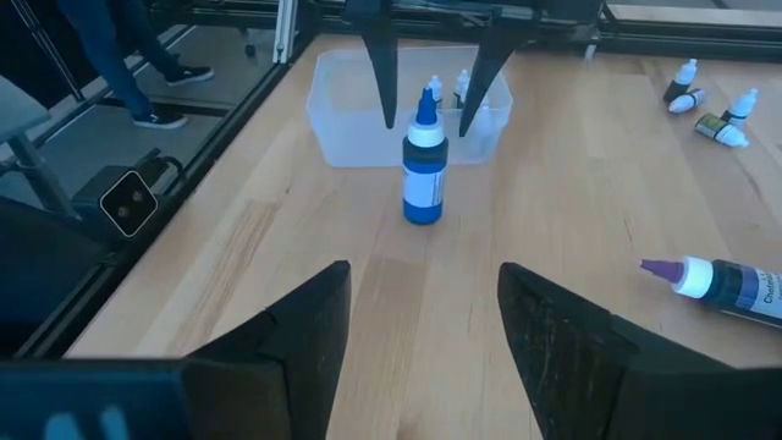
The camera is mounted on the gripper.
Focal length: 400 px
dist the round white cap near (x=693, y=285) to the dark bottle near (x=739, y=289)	2.5 cm
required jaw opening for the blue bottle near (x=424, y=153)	3.2 cm
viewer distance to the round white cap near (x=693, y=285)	26.7 cm
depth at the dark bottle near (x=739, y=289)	25.6 cm
